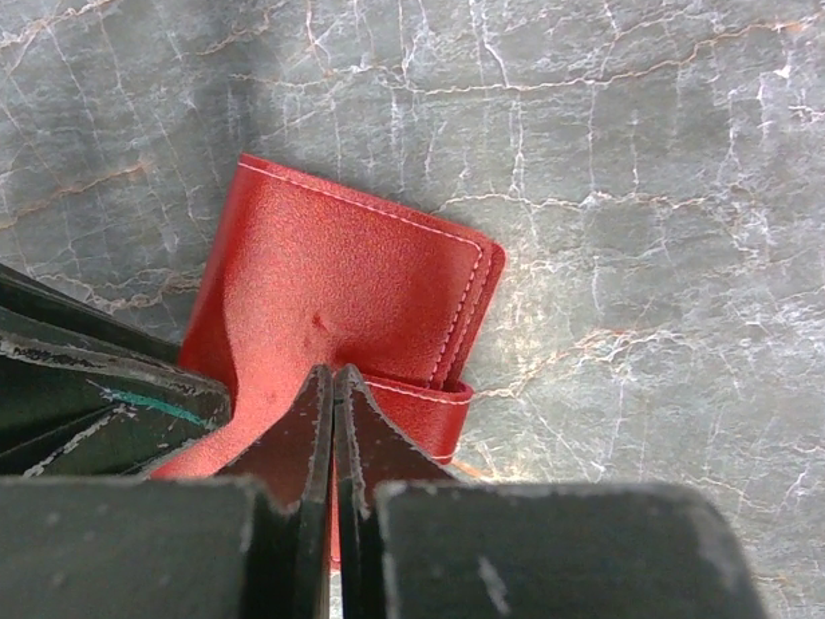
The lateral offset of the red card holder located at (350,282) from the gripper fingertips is 4 millimeters right.
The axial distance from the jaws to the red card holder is 24 millimeters.
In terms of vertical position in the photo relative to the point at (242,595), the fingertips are further up.
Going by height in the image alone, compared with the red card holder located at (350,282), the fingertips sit lower.
